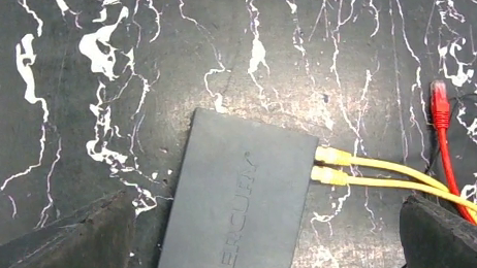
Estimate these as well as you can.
Question: Sweeping a sheet leftward across the whole view, which ends up covered last: the red plug at (440, 107) or the yellow plug at (330, 176)?
(1) the red plug
(2) the yellow plug
Answer: (2) the yellow plug

Question: If the yellow plug at (330, 176) were exchanged with the red plug at (440, 107), would the yellow plug at (330, 176) have to travel leftward in the camera's view?
(1) yes
(2) no
Answer: (2) no

